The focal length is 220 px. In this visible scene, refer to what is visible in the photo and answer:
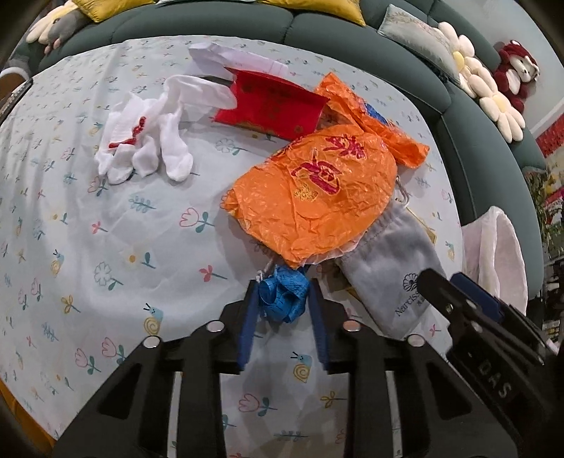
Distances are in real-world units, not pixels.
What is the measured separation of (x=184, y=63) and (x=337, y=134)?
228 millimetres

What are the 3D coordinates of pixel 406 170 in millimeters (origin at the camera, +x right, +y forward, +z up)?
(136, 204, 64)

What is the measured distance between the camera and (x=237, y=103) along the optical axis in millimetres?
170

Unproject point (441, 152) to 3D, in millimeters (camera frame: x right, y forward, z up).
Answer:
(630, 651, 303)

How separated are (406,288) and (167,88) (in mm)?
252

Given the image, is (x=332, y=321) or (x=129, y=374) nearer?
(x=129, y=374)

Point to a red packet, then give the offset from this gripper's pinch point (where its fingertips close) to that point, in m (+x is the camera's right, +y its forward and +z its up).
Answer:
[271,104], offset (-0.010, 0.041, 0.146)

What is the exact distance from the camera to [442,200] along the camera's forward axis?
20.5 cm

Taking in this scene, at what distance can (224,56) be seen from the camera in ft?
0.518

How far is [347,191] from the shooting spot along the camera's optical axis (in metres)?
0.139

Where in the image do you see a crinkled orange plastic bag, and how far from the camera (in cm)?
[309,197], 14.3 cm

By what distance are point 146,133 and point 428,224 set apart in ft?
0.888

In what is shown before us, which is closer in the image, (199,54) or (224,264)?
(224,264)

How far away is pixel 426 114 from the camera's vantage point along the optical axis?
657mm

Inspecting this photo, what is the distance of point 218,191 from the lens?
0.149 m

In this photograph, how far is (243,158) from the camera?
163 mm

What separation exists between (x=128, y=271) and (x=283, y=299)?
10.3cm

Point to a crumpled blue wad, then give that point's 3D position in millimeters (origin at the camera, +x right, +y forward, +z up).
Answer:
(282,297), at (0, 115, -38)

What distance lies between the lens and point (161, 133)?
139mm

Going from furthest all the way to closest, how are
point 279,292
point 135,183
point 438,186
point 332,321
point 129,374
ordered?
point 438,186 → point 135,183 → point 279,292 → point 332,321 → point 129,374
